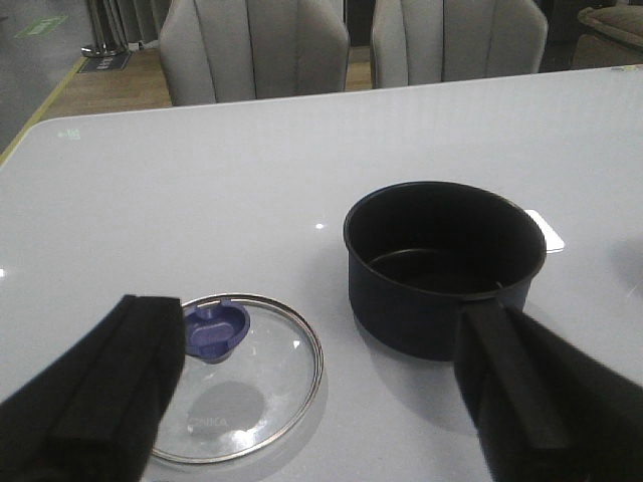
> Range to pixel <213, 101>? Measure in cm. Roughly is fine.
About 133 centimeters.
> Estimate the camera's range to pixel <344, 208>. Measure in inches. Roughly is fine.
About 24 inches.
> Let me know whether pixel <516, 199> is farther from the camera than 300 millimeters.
Yes.
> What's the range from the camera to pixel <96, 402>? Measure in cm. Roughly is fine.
About 8 centimeters.
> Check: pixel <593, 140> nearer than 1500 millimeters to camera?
Yes.
